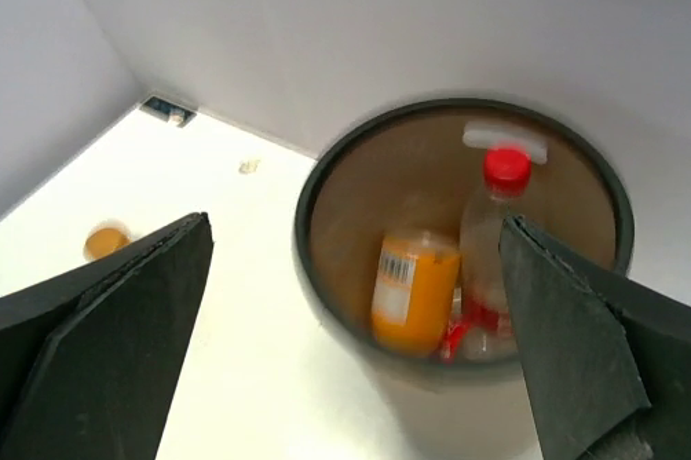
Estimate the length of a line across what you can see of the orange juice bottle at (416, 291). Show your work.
Actual size ≈ 6.1 cm
Edge pixels: (375, 284), (453, 299)
Size in pixels = sqrt((453 - 375)^2 + (299 - 284)^2) = 79 px
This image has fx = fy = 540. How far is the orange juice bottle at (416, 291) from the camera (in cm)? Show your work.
Distance from the camera = focal length * actual size / size in pixels = 540 * 6.1 / 79 = 41.7 cm
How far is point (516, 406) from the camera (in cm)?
32.3
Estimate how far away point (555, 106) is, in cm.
42.9
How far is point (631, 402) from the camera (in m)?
0.073
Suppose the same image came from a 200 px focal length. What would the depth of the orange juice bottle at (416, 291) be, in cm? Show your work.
Distance from the camera = focal length * actual size / size in pixels = 200 * 6.1 / 79 = 15.4 cm
